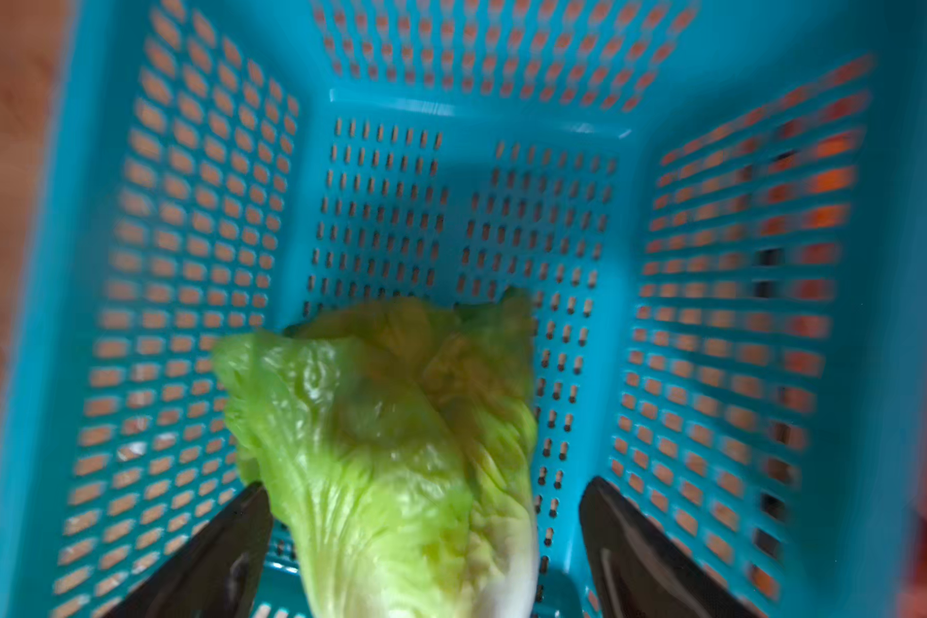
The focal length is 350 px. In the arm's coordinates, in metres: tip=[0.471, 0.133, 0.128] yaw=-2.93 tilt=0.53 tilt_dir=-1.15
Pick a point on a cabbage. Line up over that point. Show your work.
Cabbage: at (340, 400)
Spot straight below the gripper: (439, 460)
Offset right in the image ~ -0.038 m
Offset up in the image ~ 0.017 m
Image right, in the arm's axes = (cos(yaw), sin(yaw)) = (cos(-2.93), sin(-2.93)) = (-0.978, -0.210)
Image up, in the arm's axes = (-sin(yaw), cos(yaw)) = (0.210, -0.978)
Move = offset right * image right + offset up * image up = -0.038 * (-0.978, -0.210) + 0.017 * (0.210, -0.978) = (0.041, -0.009) m
New position = tip + move = (0.471, 0.133) + (0.041, -0.009) = (0.512, 0.124) m
Distance to move = sqrt(0.041**2 + (-0.009)**2) = 0.042 m
Lined up before moving (within 0.02 m)? 0.042 >= 0.02, so no
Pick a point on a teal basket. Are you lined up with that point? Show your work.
Teal basket: at (663, 161)
Spot straight below the gripper: (439, 460)
Offset right in the image ~ 0.111 m
Offset up in the image ~ 0.125 m
Image right, in the arm's axes = (cos(yaw), sin(yaw)) = (cos(-2.93), sin(-2.93)) = (-0.978, -0.210)
Image up, in the arm's axes = (-sin(yaw), cos(yaw)) = (0.210, -0.978)
Move = offset right * image right + offset up * image up = 0.111 * (-0.978, -0.210) + 0.125 * (0.210, -0.978) = (-0.082, -0.146) m
New position = tip + move = (0.471, 0.133) + (-0.082, -0.146) = (0.389, -0.013) m
Distance to move = sqrt((-0.082)**2 + (-0.146)**2) = 0.167 m
Lined up (within 0.02 m)? 0.167 >= 0.02, so no
